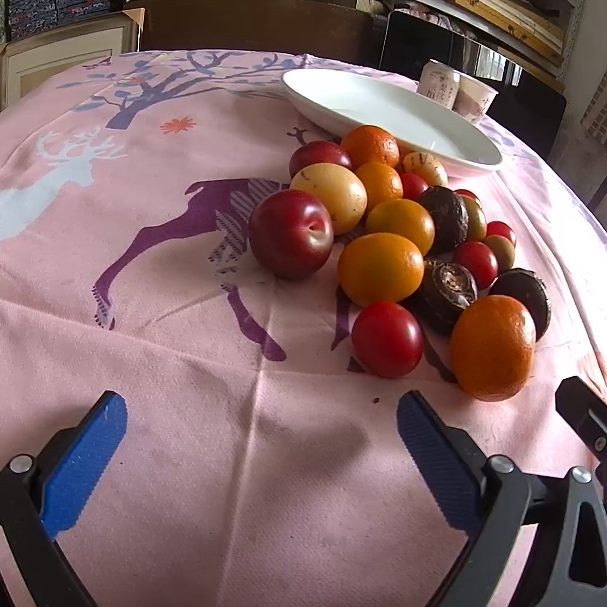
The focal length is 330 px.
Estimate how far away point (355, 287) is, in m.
0.144
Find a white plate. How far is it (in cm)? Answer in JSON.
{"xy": [336, 100], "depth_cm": 33.8}
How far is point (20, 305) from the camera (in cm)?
13.4
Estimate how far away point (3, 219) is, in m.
0.169
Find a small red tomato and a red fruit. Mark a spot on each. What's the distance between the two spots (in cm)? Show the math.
Small red tomato: at (387, 333), depth ≈ 12.2 cm
Red fruit: at (291, 235), depth ≈ 14.0 cm
Offset in the image plane ≈ 5.4 cm
Depth offset = 14.0 - 12.2 = 1.8 cm
Straight-line distance = sqrt(offset in the image plane^2 + depth offset^2) = sqrt(5.4^2 + 1.8^2) = 5.7 cm
